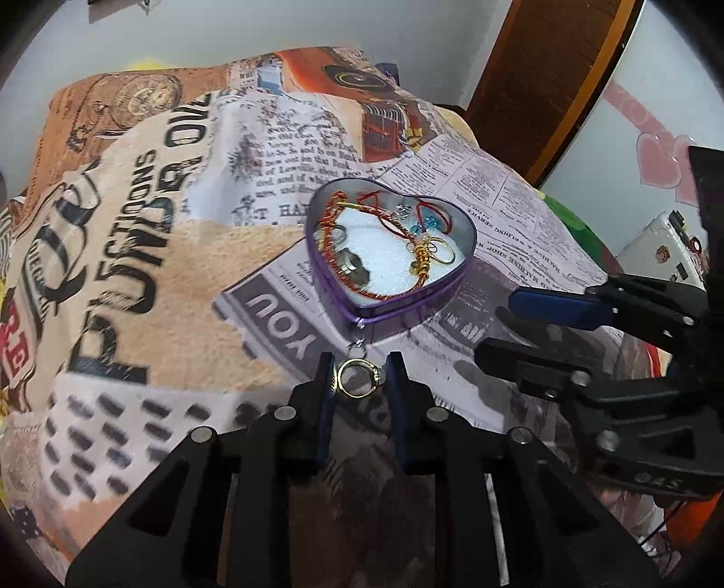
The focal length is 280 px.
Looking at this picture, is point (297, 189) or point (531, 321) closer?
point (531, 321)

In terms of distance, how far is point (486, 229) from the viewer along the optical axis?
0.677ft

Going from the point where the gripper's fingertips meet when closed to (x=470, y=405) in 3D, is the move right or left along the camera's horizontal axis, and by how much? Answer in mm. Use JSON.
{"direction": "right", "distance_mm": 53}

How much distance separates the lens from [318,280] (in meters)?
0.141

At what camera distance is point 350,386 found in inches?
4.93

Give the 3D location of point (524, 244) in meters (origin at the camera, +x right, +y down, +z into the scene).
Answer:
(0.132, -0.039, 0.199)

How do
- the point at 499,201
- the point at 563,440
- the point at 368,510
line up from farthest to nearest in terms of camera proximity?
the point at 499,201
the point at 563,440
the point at 368,510

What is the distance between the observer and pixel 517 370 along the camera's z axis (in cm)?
9.6

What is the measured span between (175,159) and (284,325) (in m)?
0.175

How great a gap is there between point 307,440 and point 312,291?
0.314ft

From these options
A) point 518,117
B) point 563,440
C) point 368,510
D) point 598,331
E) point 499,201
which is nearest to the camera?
point 368,510

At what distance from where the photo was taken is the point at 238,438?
0.068 meters

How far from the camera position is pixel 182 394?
0.303 ft

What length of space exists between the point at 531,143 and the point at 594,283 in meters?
1.782

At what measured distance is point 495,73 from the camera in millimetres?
1323

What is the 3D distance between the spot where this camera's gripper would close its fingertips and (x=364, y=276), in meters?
0.043

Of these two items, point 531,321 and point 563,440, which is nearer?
point 563,440

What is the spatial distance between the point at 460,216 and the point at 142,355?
187mm

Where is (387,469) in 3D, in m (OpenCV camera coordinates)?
(0.010, 0.072, 0.097)

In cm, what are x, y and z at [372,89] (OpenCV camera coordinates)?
(1.9, -40.5, 45.1)

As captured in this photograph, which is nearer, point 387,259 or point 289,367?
point 289,367

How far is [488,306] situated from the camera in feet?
0.525

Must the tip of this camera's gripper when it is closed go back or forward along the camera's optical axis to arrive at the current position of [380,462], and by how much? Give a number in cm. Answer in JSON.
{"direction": "back", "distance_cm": 3.2}

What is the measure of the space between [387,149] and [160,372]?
0.263 meters

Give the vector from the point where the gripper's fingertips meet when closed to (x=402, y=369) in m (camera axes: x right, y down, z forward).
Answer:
(0.016, -0.004, -0.024)

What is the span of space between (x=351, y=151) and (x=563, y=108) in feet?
5.785

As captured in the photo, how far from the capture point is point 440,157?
0.255 m
